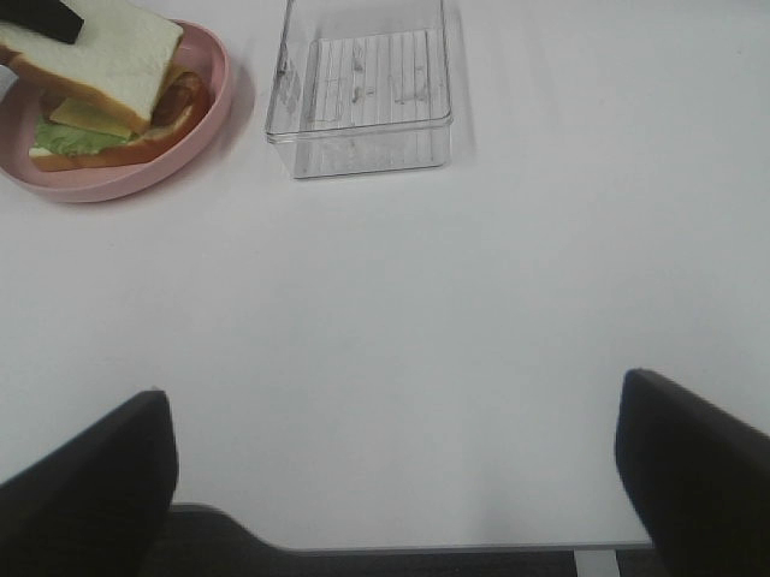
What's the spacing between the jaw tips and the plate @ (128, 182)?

Approximately 15.2 in.

